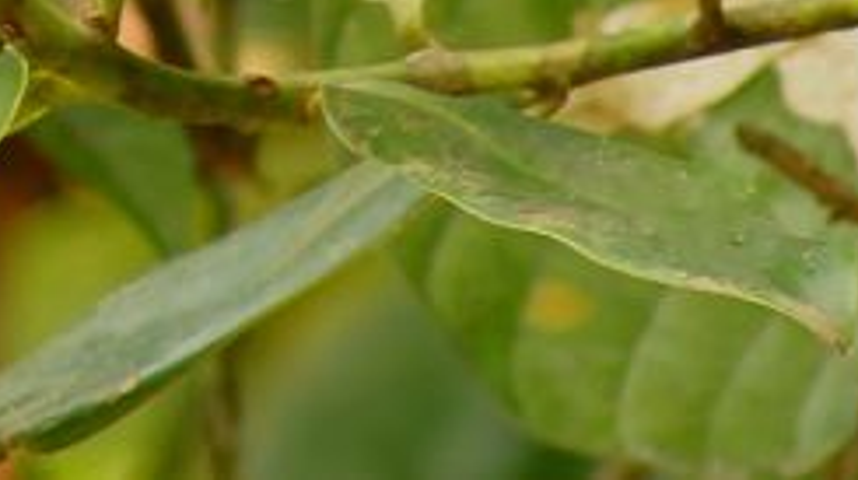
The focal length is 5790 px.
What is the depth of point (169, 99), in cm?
45.8
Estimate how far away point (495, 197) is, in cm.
45.2
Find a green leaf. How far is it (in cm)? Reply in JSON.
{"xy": [600, 197], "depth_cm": 46.4}
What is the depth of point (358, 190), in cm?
50.3
